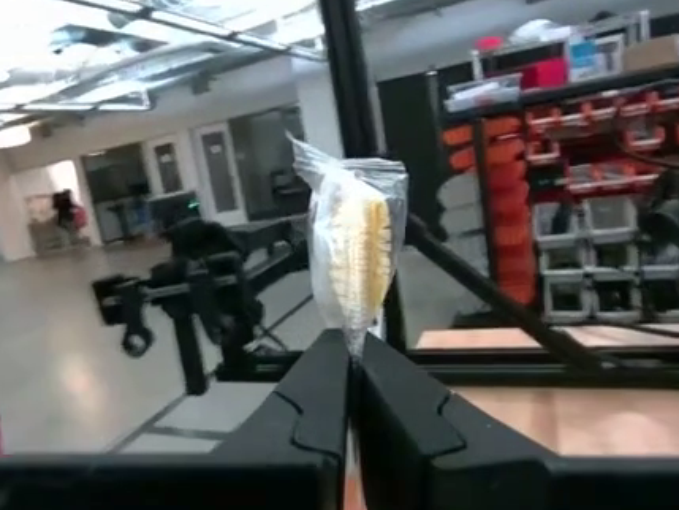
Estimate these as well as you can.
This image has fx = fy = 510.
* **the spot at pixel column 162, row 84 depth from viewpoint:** 4.91 meters
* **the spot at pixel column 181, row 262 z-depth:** 0.60 meters
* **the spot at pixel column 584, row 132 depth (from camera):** 2.01 meters
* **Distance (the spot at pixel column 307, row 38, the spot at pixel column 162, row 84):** 1.49 meters
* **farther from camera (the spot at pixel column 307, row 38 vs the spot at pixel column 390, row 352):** the spot at pixel column 307, row 38
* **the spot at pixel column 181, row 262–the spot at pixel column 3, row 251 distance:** 5.40 meters
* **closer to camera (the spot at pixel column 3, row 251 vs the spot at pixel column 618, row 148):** the spot at pixel column 618, row 148
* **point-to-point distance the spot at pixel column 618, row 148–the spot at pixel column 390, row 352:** 2.18 meters
